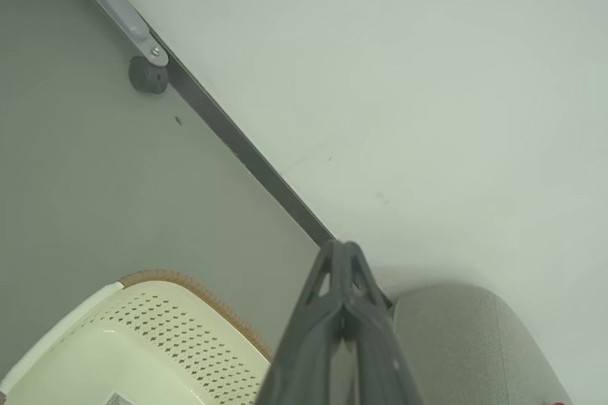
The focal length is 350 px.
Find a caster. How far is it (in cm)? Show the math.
Position in the image: (146, 75)
Opposite edges: (128, 72), (167, 79)
Span in the image = sqrt((167 - 128)**2 + (79 - 72)**2) = 40 px
True span ~ 6.9 cm
Distance = focal length * true span / span in the image = 350 * 6.9 / 40 = 60.4 cm
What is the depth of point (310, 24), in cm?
55.9
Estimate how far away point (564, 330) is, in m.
0.840
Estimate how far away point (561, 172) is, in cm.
60.8
